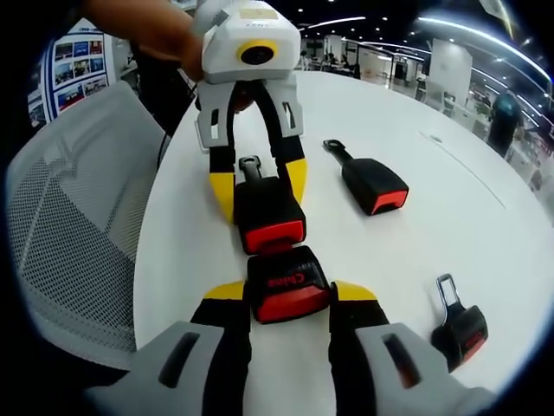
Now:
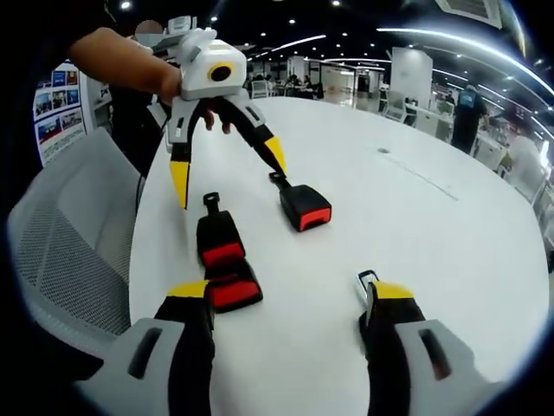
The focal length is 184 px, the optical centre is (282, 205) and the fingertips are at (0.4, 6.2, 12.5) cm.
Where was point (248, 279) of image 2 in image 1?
[317, 282]
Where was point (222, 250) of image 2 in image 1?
[275, 230]
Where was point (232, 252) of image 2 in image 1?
[289, 233]
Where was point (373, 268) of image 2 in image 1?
[450, 271]
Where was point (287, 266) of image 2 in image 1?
[358, 259]
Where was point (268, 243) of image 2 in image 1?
[331, 224]
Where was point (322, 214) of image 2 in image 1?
[398, 197]
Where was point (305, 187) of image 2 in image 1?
[373, 161]
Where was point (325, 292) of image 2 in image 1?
[403, 297]
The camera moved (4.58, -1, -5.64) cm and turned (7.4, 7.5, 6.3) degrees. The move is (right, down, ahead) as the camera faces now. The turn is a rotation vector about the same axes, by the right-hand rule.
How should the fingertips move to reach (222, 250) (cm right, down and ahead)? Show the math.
Match in image 1: (275, 230)
Lens distortion: too large to triangulate
Depth by eye ≈ 18.7 cm
Right of the camera ≈ -6.4 cm
Down from the camera ≈ 4.9 cm
From the fingertips = (right, down, depth) − fingertips = (-6.4, 4.9, 18.7) − (0.4, 6.2, 12.5) = (-6.8, -1.3, 6.2) cm
Between the fingers? no
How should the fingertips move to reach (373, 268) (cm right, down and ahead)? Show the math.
Match in image 1: (450, 271)
Lens distortion: too large to triangulate
Depth by eye ≈ 18.8 cm
Right of the camera ≈ 10.7 cm
Down from the camera ≈ 7.4 cm
From the fingertips = (right, down, depth) − fingertips = (10.7, 7.4, 18.8) − (0.4, 6.2, 12.5) = (10.3, 1.2, 6.3) cm
Between the fingers? no
